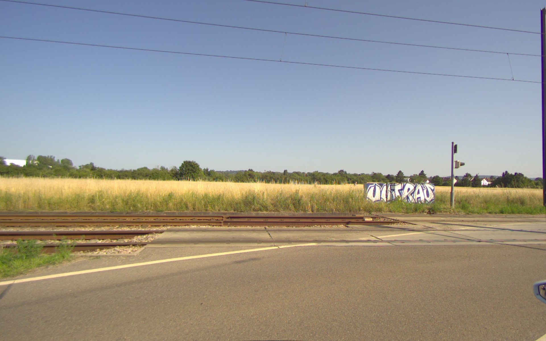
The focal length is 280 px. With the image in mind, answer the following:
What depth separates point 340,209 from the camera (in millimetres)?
12420

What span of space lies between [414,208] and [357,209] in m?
2.87

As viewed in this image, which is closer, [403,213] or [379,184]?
[403,213]

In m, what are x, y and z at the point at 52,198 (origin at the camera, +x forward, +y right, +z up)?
(11.09, -8.80, -0.99)

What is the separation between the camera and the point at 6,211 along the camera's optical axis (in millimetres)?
9668

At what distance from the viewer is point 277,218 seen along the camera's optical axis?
9.48m

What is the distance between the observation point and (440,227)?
8065 mm

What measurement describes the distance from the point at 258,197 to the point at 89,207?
6.64 m

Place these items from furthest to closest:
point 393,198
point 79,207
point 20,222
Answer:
1. point 393,198
2. point 79,207
3. point 20,222

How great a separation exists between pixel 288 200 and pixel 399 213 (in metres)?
4.59

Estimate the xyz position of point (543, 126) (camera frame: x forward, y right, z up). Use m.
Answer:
(15.21, 14.57, 2.43)

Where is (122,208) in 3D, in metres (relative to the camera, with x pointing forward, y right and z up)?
(11.05, -6.02, -1.35)

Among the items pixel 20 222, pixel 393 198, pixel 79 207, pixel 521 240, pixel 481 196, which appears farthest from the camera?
pixel 481 196

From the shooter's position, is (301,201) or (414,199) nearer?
(301,201)

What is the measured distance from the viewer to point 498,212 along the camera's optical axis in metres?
12.7

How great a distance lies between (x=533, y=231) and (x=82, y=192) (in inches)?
601

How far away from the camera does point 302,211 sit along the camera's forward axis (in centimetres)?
1210

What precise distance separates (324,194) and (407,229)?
18.1 feet

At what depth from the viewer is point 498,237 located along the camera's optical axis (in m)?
6.63

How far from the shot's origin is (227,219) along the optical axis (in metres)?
9.24

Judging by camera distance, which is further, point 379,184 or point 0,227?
point 379,184

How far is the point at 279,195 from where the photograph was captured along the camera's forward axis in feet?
39.5

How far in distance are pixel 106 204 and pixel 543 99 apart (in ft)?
73.2
